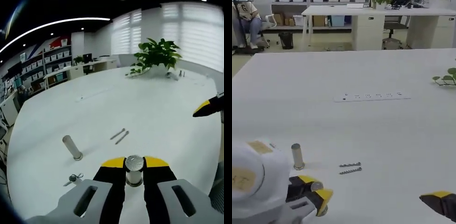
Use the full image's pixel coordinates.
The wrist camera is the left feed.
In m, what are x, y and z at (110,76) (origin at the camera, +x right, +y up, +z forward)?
(-0.023, 0.314, 0.841)

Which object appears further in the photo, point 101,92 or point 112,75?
point 112,75

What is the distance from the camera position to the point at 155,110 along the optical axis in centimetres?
33.6

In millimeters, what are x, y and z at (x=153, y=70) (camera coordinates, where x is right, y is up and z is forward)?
(332, 357, 727)

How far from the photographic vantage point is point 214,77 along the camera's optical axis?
44.16 inches

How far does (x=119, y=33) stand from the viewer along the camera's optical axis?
291.6cm

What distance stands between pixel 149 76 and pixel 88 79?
1.712 ft

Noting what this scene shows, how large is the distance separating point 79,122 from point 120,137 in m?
0.16

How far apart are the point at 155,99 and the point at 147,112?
0.12 metres

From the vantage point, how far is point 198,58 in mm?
1278

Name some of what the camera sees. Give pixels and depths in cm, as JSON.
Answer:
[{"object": "upright metal pin", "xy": [134, 171], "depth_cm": 8.3}]

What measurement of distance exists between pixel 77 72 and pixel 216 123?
294.4 cm

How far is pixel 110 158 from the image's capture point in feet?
0.66

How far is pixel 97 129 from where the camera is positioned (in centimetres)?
28.6

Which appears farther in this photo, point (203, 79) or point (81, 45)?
point (81, 45)

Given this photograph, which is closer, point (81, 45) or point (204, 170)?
point (204, 170)

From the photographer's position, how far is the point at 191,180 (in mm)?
114

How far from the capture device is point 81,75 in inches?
103.42
